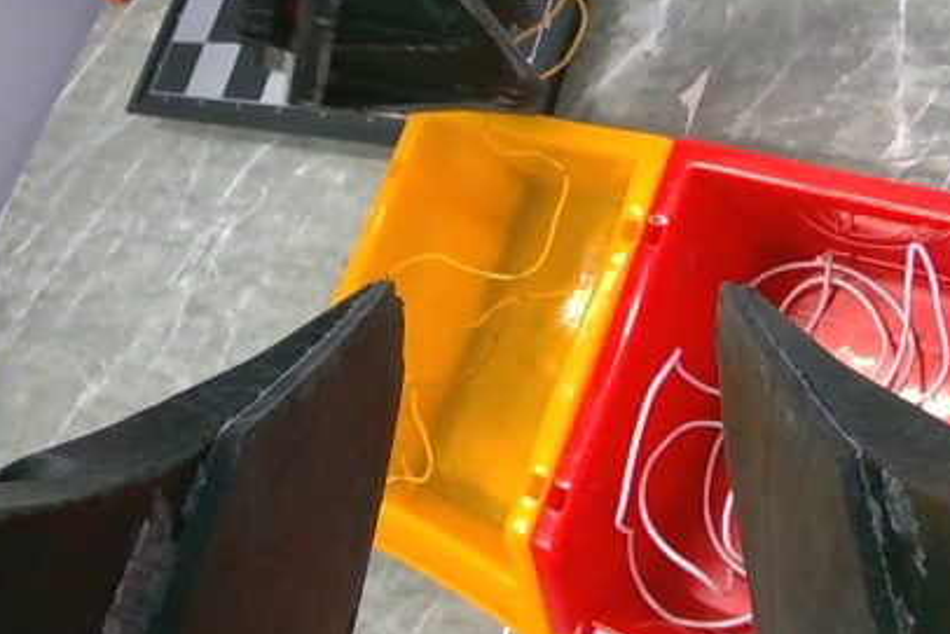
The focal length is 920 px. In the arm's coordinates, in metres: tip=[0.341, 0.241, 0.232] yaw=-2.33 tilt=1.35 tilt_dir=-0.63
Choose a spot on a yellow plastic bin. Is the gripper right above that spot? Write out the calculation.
Yellow plastic bin: pixel (504, 230)
Where the gripper would land: (882, 474)
Gap right in the image ~ -0.153 m
Gap up in the image ~ 0.116 m
Image right, in the arm's axes = (cos(yaw), sin(yaw)) = (cos(-2.33), sin(-2.33)) = (-0.688, -0.725)
Image up, in the arm's axes = (-sin(yaw), cos(yaw)) = (0.725, -0.688)
Move = gap right * image right + gap up * image up = -0.153 * (-0.688, -0.725) + 0.116 * (0.725, -0.688) = (0.189, 0.031) m
Target = tip + move = (0.341, 0.241) + (0.189, 0.031) = (0.530, 0.272) m
Length of the move = sqrt(0.189**2 + 0.031**2) = 0.192 m
Lined up (within 0.02 m)? 0.192 >= 0.02, so no
